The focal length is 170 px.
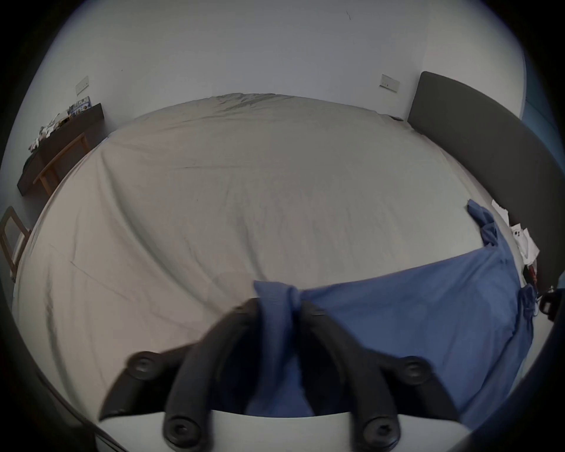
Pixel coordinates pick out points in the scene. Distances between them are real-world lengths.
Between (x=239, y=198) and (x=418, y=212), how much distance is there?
256mm

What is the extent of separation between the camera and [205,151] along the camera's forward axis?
261mm

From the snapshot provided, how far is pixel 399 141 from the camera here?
1.487 ft

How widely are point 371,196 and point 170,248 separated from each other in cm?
25.0

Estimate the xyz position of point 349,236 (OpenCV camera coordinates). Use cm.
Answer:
(6.8, 1.0, 16.2)

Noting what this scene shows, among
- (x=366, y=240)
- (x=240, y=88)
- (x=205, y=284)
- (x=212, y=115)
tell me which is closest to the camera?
(x=205, y=284)

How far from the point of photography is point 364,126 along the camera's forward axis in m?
0.483

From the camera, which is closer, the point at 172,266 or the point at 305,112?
the point at 172,266

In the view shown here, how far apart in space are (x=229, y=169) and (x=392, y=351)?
28.1 cm

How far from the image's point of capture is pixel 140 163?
0.239 metres

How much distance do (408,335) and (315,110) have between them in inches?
28.06

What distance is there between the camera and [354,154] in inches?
11.62

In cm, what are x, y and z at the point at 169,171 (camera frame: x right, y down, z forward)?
(-18.1, -8.9, 21.8)

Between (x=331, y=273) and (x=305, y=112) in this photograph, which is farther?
(x=305, y=112)

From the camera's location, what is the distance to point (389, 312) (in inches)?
4.72

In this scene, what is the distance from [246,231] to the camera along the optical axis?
15.6 centimetres

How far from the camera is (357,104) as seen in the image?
0.860 metres

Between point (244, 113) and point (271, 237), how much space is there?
0.482 m

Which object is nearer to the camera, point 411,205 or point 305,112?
point 411,205

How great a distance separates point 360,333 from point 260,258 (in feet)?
0.349

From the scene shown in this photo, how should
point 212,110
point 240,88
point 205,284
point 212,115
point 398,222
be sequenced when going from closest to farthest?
point 205,284
point 398,222
point 212,115
point 212,110
point 240,88

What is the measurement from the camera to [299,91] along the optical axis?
2.585 feet

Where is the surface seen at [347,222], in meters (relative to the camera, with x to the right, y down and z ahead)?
(0.071, -0.005, 0.174)
